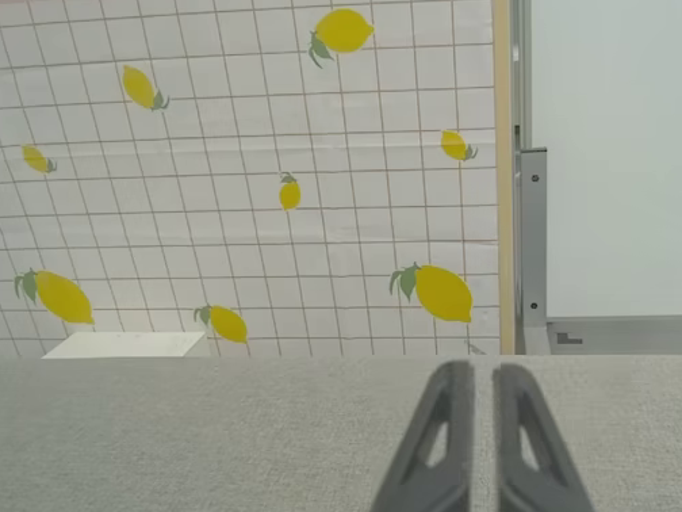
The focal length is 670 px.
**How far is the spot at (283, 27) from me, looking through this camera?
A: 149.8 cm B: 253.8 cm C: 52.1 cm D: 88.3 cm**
D

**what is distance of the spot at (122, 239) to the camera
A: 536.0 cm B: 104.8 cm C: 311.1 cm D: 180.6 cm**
B

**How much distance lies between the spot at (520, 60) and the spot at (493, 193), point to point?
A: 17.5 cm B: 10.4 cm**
A

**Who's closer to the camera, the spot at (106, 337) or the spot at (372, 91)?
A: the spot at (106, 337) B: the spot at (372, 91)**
B

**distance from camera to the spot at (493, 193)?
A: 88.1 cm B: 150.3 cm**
A

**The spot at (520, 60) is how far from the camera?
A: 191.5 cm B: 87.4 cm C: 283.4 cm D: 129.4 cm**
B

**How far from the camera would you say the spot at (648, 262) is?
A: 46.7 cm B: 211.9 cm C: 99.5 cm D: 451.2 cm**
C

